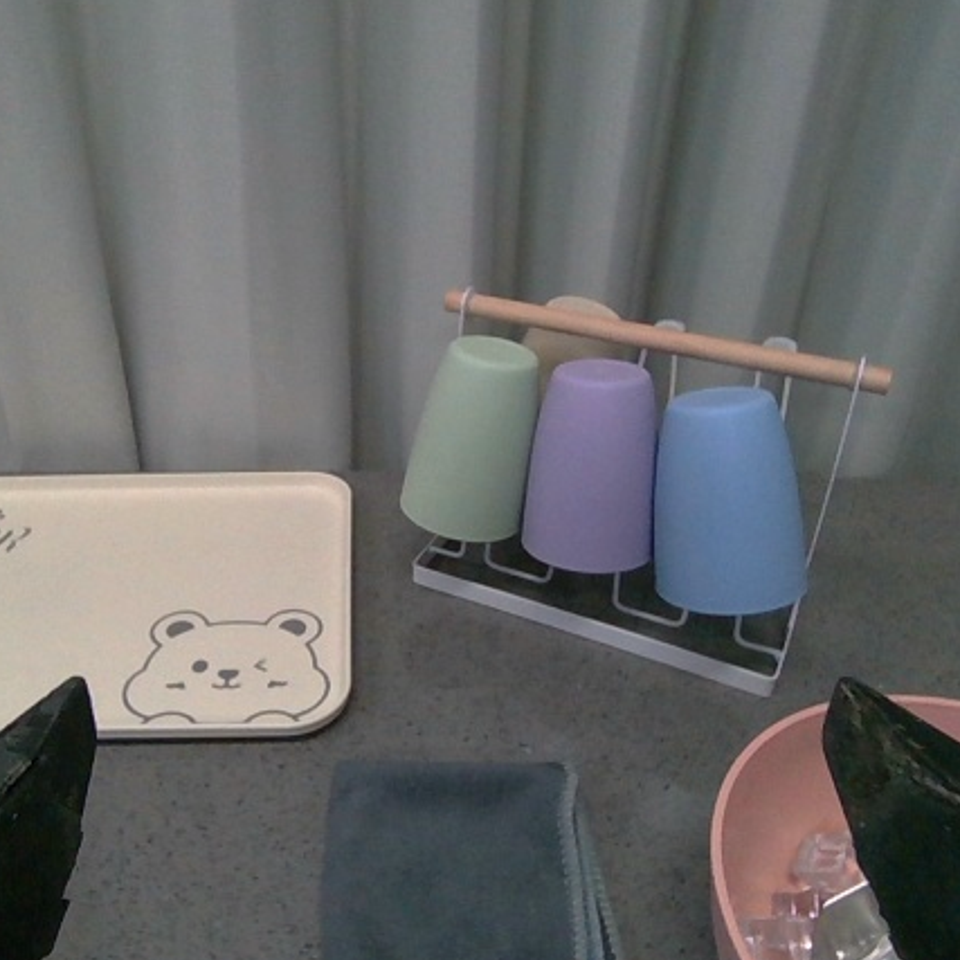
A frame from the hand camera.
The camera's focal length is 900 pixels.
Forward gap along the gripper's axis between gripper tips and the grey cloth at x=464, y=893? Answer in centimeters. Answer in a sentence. To be level with the grey cloth at x=464, y=893, the gripper must still advance 17.3 cm.
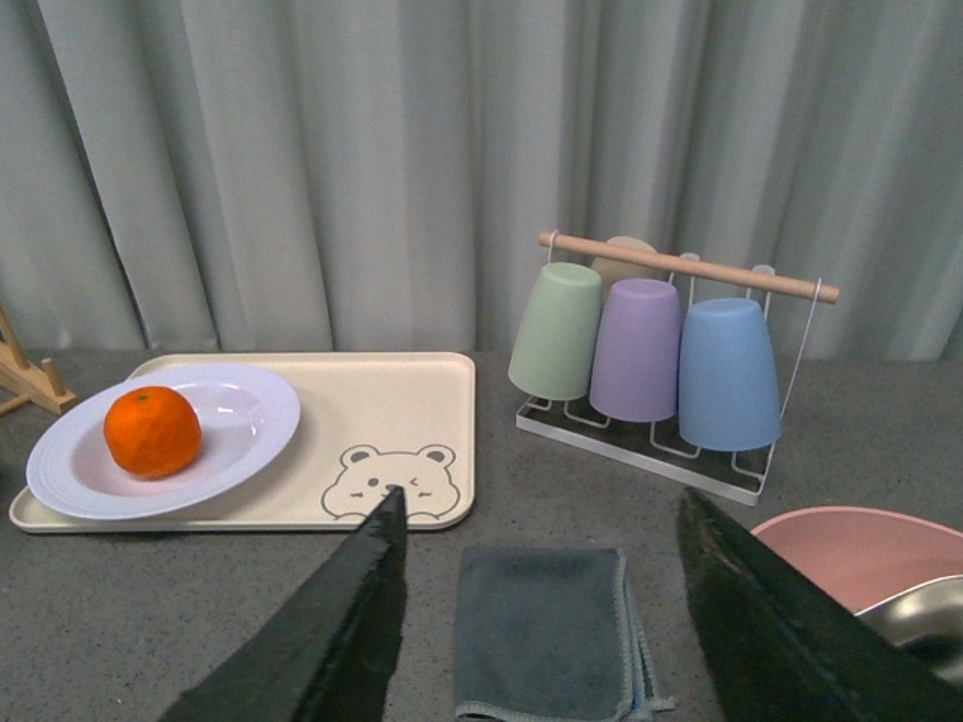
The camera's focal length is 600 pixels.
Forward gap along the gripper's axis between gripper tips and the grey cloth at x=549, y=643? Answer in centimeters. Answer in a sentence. To be level with the grey cloth at x=549, y=643, the gripper must still advance 16.7 cm.
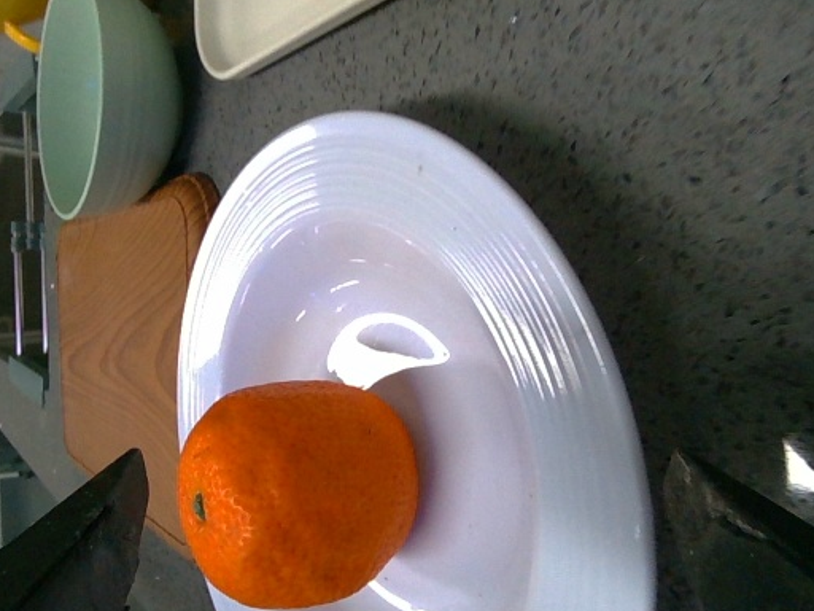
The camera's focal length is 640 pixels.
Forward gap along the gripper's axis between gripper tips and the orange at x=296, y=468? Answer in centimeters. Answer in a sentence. To be level with the orange at x=296, y=468, the gripper must still advance 5.3 cm.
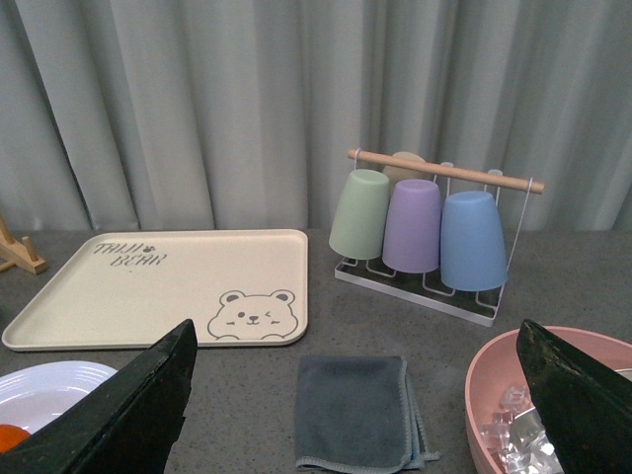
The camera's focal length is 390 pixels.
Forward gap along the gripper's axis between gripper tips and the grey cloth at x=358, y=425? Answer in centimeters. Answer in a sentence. To be level with the grey cloth at x=358, y=425, the gripper must still advance 16.2 cm.
